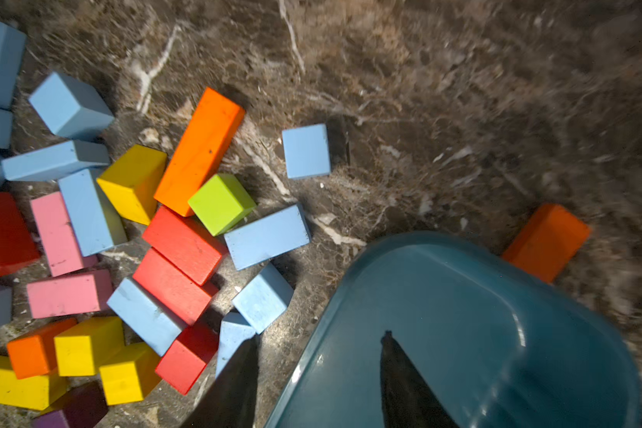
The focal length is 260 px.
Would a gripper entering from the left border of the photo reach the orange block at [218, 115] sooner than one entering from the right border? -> Yes.
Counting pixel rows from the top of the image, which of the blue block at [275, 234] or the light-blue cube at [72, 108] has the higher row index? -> The blue block.
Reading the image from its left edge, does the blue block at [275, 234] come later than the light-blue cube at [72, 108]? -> Yes.
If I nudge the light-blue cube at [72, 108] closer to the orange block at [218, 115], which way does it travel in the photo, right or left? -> Right.
